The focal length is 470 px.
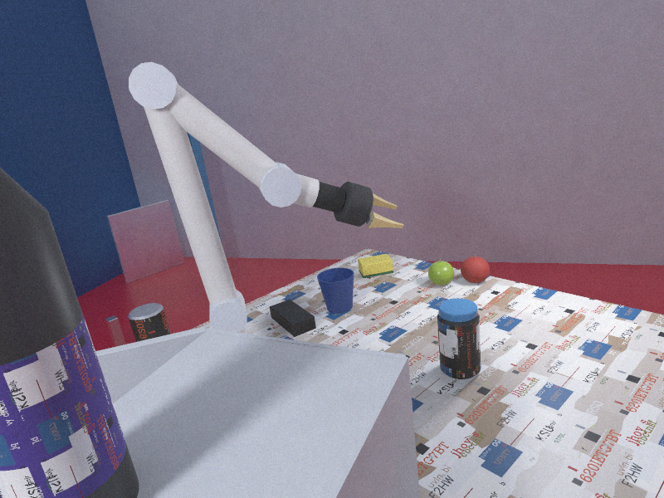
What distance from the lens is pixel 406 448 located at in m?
0.516

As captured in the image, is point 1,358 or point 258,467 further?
point 258,467

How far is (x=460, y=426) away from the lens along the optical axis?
28.78 inches

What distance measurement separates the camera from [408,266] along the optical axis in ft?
4.451

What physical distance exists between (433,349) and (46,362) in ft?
2.484

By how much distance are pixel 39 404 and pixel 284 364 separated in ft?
0.875

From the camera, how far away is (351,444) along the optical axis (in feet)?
1.313

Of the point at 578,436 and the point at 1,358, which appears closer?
the point at 1,358

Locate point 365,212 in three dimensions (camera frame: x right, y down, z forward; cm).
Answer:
(6.4, -7.0, 89.8)

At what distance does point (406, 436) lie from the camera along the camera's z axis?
0.515 m

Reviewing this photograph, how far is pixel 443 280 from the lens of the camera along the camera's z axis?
1.184 metres

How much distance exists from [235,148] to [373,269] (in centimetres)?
61.9

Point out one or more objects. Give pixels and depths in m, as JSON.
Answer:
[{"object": "jar", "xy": [459, 338], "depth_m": 0.806}, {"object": "cup", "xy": [337, 290], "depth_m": 1.107}, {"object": "sponge", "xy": [375, 266], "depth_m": 1.313}, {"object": "box", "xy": [292, 317], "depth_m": 1.079}]

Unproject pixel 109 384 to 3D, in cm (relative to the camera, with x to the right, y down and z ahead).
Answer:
(-29.2, 17.8, 62.0)

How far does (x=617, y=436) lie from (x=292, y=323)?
63.2 cm

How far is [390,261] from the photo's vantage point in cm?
131.6

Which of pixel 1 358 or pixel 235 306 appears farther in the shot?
pixel 235 306

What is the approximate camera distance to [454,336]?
0.808m
